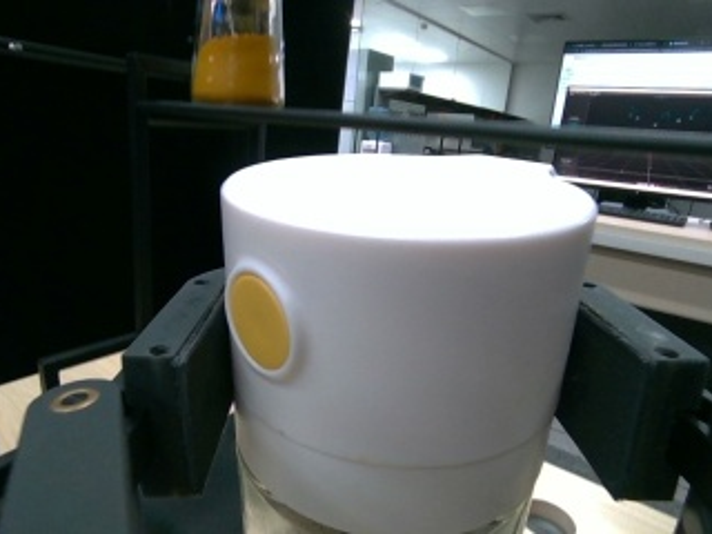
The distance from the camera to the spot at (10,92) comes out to 97.0 cm.
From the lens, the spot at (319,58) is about 130.2 cm away.
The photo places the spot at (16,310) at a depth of 106.8 cm.
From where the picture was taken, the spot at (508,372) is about 6.7 cm away.
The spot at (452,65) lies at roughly 544.8 cm from the camera.
